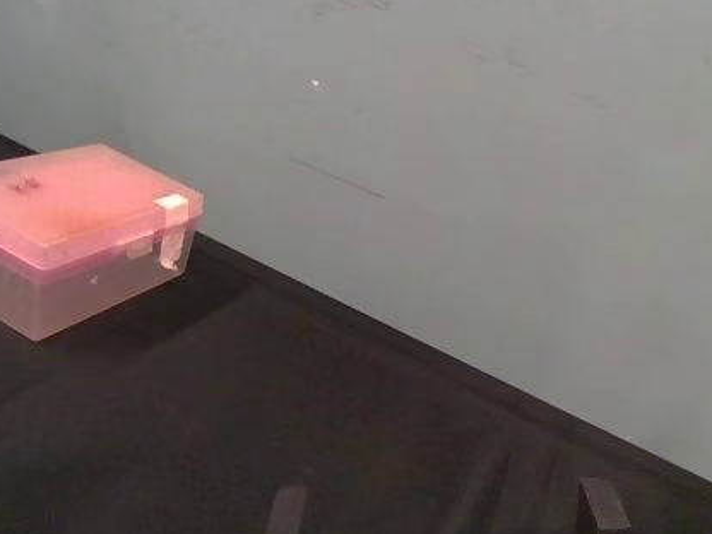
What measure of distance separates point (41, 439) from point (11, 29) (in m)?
0.72

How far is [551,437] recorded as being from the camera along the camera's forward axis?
1.268ft

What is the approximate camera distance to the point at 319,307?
17.29 inches

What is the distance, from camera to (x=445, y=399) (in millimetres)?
390

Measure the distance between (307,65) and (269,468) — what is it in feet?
1.65

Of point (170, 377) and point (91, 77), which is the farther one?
point (91, 77)

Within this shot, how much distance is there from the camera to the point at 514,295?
70.4 cm

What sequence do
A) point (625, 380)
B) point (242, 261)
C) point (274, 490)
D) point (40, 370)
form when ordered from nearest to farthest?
point (274, 490)
point (40, 370)
point (242, 261)
point (625, 380)

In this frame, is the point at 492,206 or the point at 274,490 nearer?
the point at 274,490

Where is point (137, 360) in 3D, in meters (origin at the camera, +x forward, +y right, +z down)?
(0.347, -0.109, 0.047)

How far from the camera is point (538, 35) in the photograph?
0.61m

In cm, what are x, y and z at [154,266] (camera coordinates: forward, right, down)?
(39.5, -11.4, 0.0)

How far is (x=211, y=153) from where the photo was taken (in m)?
0.80

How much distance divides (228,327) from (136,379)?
0.07 meters

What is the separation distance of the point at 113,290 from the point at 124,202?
0.05 metres

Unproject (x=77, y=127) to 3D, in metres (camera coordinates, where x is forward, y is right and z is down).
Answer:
(0.860, -0.343, -0.173)

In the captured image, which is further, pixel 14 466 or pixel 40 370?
pixel 40 370

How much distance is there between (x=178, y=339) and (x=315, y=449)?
3.95 inches

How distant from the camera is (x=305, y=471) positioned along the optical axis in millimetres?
312

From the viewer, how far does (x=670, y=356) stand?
660 millimetres

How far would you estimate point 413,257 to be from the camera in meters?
0.74

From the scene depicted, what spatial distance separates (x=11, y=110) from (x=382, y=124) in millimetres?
510

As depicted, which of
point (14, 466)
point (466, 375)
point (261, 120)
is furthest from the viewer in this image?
point (261, 120)
